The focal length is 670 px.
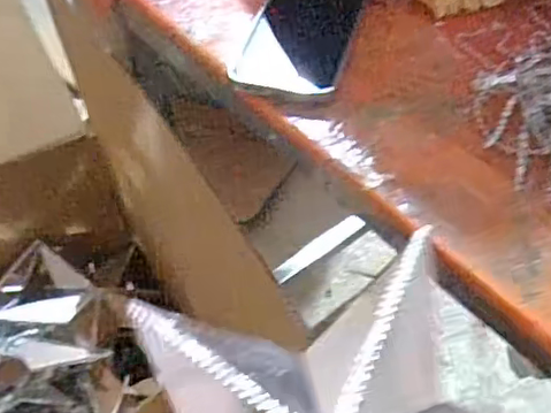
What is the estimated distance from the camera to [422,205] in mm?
402

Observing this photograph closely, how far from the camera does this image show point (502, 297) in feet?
1.17

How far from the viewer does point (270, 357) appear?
325 millimetres

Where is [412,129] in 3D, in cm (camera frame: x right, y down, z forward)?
(9.1, -5.1, 44.4)

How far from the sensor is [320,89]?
0.47 metres

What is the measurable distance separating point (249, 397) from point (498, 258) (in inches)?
6.48

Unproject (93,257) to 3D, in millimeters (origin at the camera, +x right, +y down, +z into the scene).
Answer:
(-288, 80, 1082)

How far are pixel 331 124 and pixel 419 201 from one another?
0.09m

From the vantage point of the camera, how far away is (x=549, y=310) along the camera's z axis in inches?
13.71

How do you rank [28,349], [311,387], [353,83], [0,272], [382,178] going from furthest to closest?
[0,272] → [28,349] → [353,83] → [382,178] → [311,387]

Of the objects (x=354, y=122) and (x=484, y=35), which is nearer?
(x=354, y=122)

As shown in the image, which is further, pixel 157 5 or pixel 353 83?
pixel 157 5

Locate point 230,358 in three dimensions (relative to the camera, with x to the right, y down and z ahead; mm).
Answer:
(-21, 72, 322)

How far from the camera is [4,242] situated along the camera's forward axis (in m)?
1.03

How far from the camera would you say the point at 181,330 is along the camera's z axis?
343mm

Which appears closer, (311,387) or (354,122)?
(311,387)

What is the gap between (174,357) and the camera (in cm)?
33.4

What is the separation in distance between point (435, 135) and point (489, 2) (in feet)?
0.51

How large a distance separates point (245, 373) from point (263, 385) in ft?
0.04

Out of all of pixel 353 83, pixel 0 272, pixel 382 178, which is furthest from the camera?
pixel 0 272

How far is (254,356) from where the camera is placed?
0.33m

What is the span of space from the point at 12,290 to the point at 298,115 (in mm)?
747

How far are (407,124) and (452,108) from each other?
3.4 centimetres
